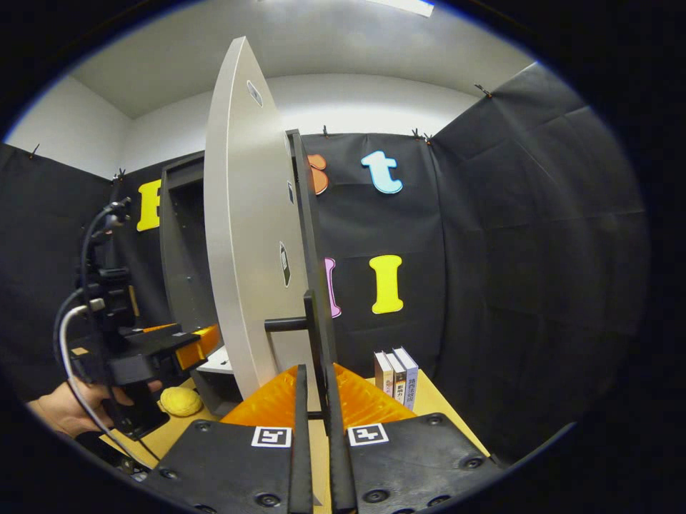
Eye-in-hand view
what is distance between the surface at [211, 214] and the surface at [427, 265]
41.1 inches

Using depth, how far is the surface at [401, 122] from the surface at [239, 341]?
57.3 inches

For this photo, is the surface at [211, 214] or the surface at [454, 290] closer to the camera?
The surface at [211, 214]

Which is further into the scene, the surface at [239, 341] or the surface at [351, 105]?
The surface at [351, 105]

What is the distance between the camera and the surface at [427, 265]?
40.4 inches

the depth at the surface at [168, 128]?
33.3 inches

